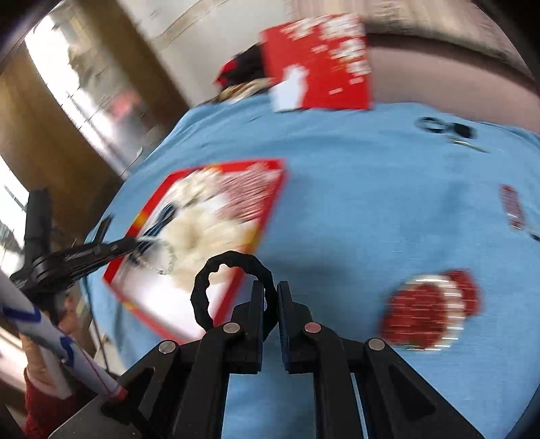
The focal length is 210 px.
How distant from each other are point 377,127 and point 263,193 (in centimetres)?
23.9

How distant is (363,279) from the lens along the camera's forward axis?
171 mm

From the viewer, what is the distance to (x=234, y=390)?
0.483ft

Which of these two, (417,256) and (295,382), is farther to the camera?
(417,256)

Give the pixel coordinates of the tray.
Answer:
(270, 201)

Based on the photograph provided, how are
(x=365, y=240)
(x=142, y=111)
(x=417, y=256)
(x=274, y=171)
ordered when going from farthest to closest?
(x=142, y=111)
(x=274, y=171)
(x=365, y=240)
(x=417, y=256)

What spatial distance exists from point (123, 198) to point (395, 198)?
2.208 feet

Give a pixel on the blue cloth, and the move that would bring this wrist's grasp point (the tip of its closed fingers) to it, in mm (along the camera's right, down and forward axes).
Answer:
(338, 203), offset (82, -72, 101)

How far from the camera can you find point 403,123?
271mm

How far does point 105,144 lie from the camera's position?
2.351 feet

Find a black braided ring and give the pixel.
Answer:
(230, 263)

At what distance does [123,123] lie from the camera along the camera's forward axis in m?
0.75

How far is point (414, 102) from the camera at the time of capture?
31.7 centimetres

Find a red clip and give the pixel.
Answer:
(513, 206)

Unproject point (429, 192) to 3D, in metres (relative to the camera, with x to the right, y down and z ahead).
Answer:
(0.191, -0.048, 0.184)

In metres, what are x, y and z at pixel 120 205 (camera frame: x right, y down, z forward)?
(-0.429, -0.082, 0.496)

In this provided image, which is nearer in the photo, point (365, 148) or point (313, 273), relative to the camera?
point (313, 273)

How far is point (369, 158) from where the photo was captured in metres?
0.25

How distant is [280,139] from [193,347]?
13.63 inches

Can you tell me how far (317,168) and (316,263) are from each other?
0.474 feet

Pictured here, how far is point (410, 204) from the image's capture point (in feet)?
0.62
